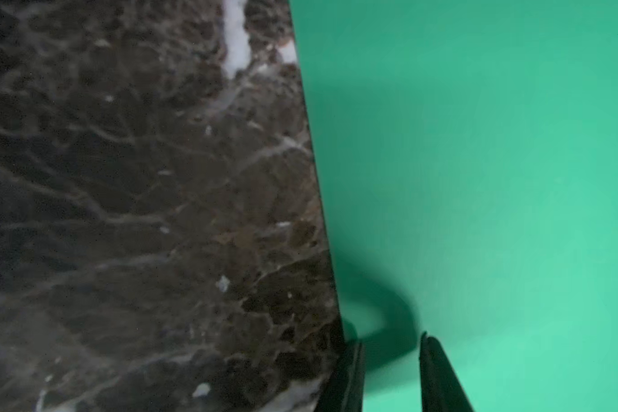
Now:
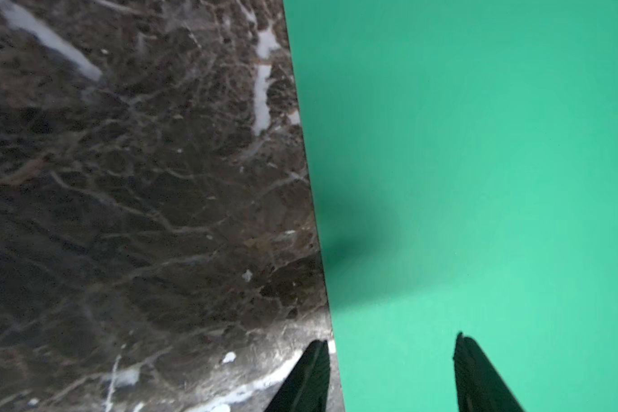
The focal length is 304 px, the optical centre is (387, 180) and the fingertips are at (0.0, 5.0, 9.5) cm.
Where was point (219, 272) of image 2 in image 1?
[181, 279]
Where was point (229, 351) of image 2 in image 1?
[201, 382]
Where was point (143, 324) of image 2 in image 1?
[74, 349]
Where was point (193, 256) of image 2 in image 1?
[141, 256]
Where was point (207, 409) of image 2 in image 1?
out of view
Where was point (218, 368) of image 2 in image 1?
[187, 404]
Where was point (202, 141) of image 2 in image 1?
[144, 84]
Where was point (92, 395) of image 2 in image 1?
out of view
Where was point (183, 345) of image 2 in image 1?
[136, 375]
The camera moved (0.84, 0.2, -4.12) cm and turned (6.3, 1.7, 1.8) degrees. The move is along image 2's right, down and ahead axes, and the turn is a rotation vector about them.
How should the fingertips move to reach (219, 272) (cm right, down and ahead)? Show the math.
In image 1: (181, 279)
Lens distortion: small
Corrected for the turn = (181, 279) rotated by (-6.3, -1.7, -1.8) degrees = (162, 327)
Parallax in x = 162 - 219 = -57 px
Pixels from centre = 162 - 387 = -225 px
Depth = (focal length * move right - pixels from centre * move ahead) / parallax = (304 * 0.84 - (-225) * (-4.12)) / (-57) = (255.36 - 927) / (-57) = -671.64 / (-57) = 11.8 cm
Right of the camera ~ -6.6 cm
Down from the camera ~ 3.4 cm
From the fingertips = (right, down, depth) - fingertips = (-6.6, 3.4, 11.8) - (0.0, 5.0, 9.5) = (-6.6, -1.6, 2.3) cm
Between the fingers? no
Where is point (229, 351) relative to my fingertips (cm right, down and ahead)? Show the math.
In image 1: (201, 382)
Lens distortion: small
Corrected for the turn = (201, 382) rotated by (-6.3, -1.7, -1.8) degrees = (179, 446)
Parallax in y = 446 - 351 = 95 px
Pixels from centre = 446 - 180 = 266 px
Depth = (focal length * move down - pixels from centre * move ahead) / parallax = (304 * 0.2 - 266 * (-4.12)) / 95 = (60.8 - (-1095.92)) / 95 = 1156.72 / 95 = 12.2 cm
Right of the camera ~ -6.4 cm
Down from the camera ~ 6.5 cm
From the fingertips = (right, down, depth) - fingertips = (-6.4, 6.5, 12.2) - (0.0, 5.0, 9.5) = (-6.4, 1.5, 2.7) cm
Between the fingers? no
